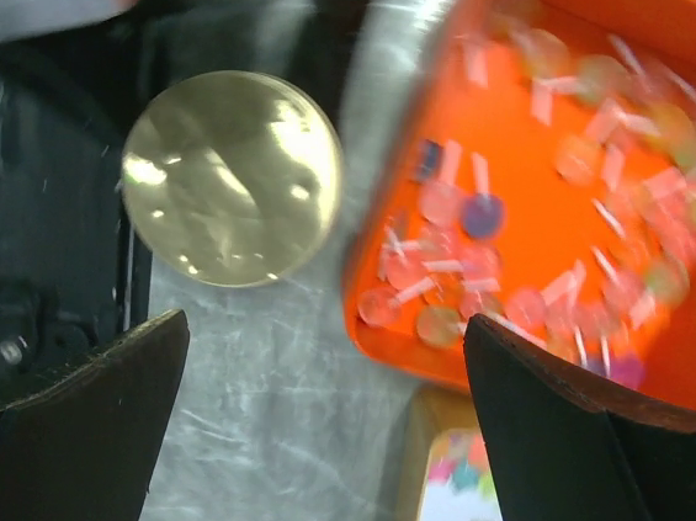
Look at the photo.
The distance from the gripper fingertips to the orange tray seen at (665, 21) is what? Answer: 201 millimeters
